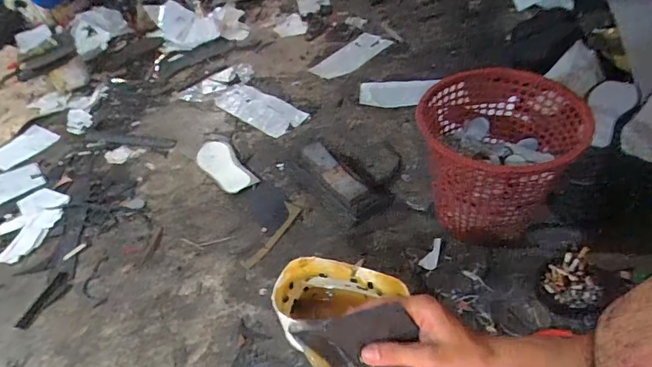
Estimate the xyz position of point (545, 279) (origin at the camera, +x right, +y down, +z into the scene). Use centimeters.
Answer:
(36.2, 15.9, 70.7)

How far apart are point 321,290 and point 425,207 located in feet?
0.919

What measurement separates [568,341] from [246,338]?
1.652 ft

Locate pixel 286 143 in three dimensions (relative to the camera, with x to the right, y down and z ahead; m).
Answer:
(-0.100, -0.102, 1.087)

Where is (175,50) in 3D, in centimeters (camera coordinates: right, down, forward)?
(-53.9, -47.8, 154.1)

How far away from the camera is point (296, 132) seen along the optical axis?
1114mm

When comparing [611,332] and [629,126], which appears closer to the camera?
[611,332]

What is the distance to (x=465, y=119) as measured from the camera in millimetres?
806

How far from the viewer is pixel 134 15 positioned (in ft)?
5.637

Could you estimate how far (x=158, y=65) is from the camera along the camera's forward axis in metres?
1.461

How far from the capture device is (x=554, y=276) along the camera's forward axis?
0.708 metres

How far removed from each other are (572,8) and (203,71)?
1.172 meters

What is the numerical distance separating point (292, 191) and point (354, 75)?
0.516 metres

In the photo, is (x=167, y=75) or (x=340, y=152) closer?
(x=340, y=152)

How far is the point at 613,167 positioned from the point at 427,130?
31.8cm

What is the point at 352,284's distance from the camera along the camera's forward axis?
69.3 centimetres

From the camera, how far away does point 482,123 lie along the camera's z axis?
0.796 metres

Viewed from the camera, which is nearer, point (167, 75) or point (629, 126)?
point (629, 126)

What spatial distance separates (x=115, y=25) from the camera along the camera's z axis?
165.8cm

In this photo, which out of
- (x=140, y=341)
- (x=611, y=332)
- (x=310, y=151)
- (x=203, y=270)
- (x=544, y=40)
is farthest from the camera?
(x=544, y=40)

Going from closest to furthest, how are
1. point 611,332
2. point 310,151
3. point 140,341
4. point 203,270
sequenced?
point 611,332 < point 140,341 < point 203,270 < point 310,151

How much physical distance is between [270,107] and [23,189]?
0.643m

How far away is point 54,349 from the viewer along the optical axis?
737 mm
